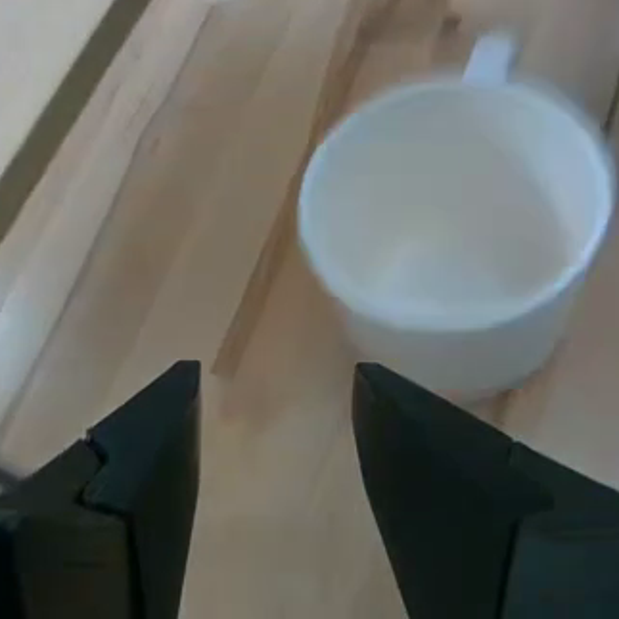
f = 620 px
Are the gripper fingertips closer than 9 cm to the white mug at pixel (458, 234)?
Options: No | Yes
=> No
